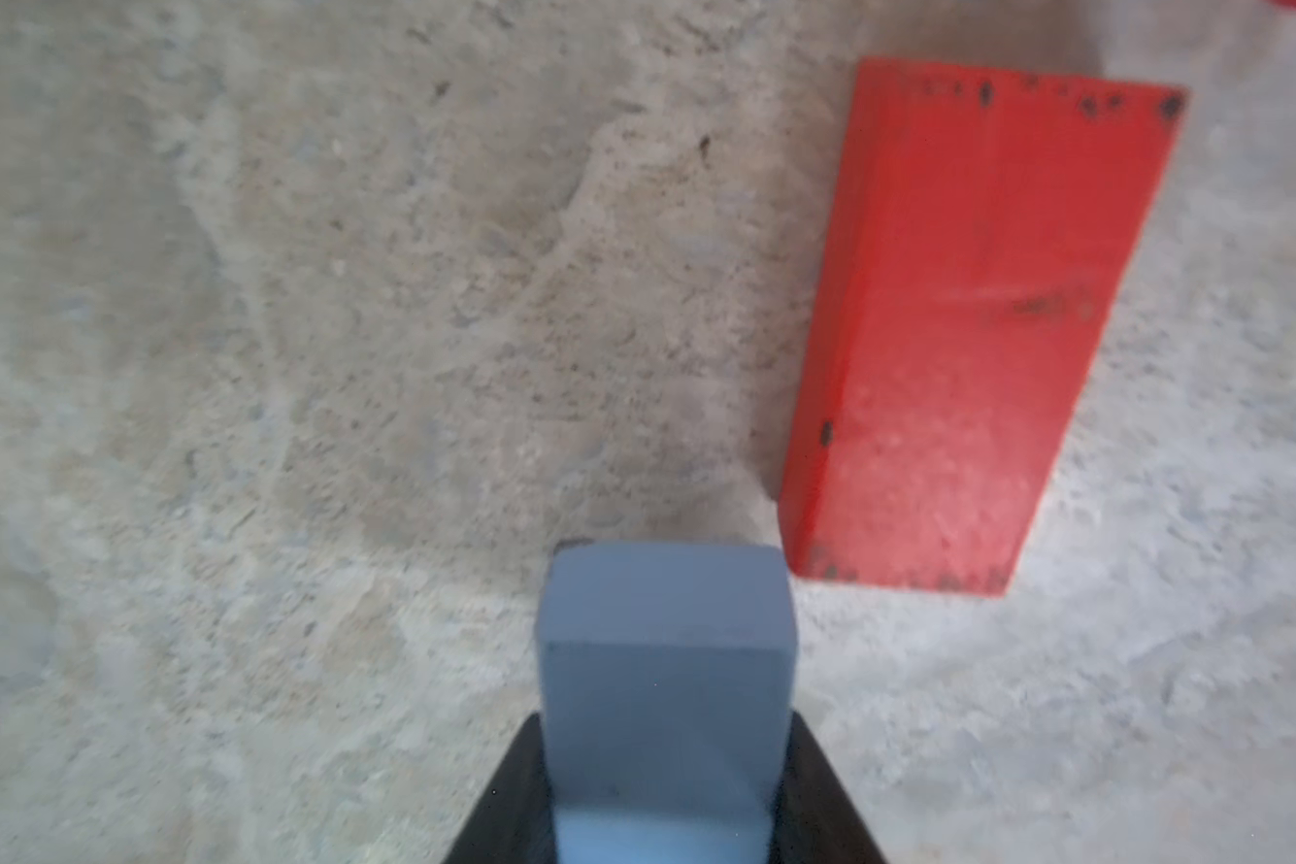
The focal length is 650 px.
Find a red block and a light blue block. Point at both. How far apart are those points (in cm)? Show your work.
Red block: at (1000, 169), depth ≈ 6.5 cm
Light blue block: at (696, 747), depth ≈ 7.2 cm
Difference across the image ≈ 6.5 cm
Depth difference = 7.2 − 6.5 = 0.7 cm
Straight-line distance = √(difference across the image² + depth difference²) = √(6.5² + 0.7²) = 6.5 cm
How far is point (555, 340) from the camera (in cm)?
8.7
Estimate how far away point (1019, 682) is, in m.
0.111
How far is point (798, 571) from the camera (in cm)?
8.5
